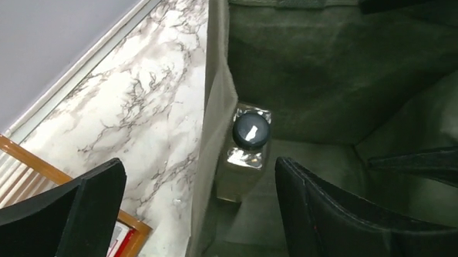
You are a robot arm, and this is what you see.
- Looking at the gripper, is the canvas bag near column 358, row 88 off to its left or its right?
- Right.
- Compute the distance along the gripper's forward axis from the finger tips to the canvas bag. Use centimetres.
- 16.5 cm forward.
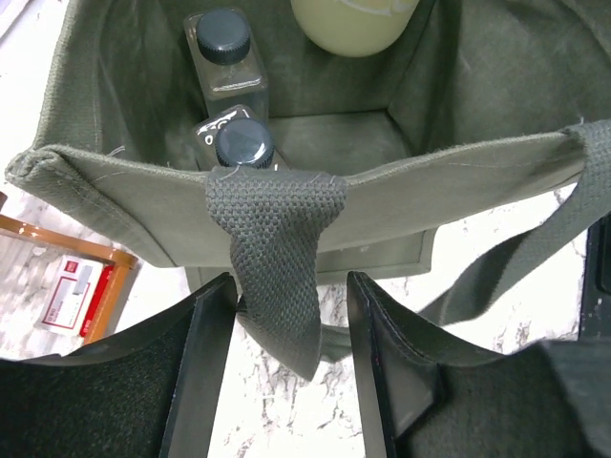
- Looking at the gripper, is the canvas bag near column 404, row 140 off to its left or its right?
- Right.
- Compute the distance along the gripper's forward axis from the finger tips to the canvas bag. Use centimetres.
- 27.0 cm forward.
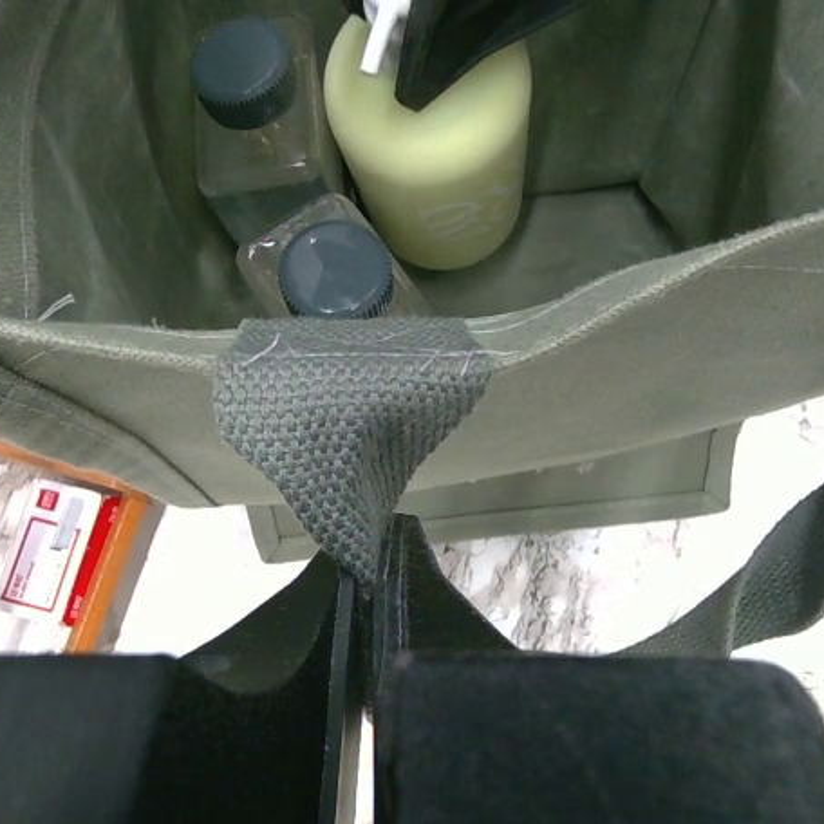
- Looking at the gripper, is the matt black cap near column 244, row 76 off to its left or its right?
- Left.
- Compute the distance along the gripper's forward axis from the finger tips to the canvas bag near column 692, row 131. Use centimetres.
- 23.4 cm forward.
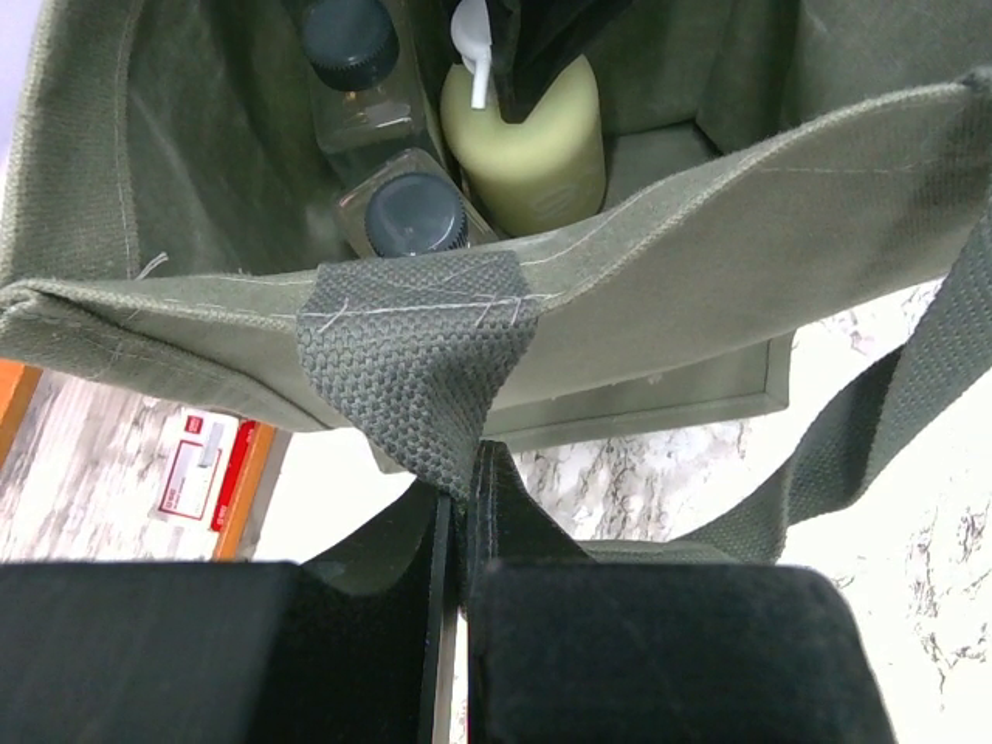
- Looking at the gripper, is the canvas bag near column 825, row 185 off to its left or its right?
- Right.
- Compute the distance along the gripper's forward axis from the finger tips to the canvas bag. Use centimetres.
- 0.8 cm forward.
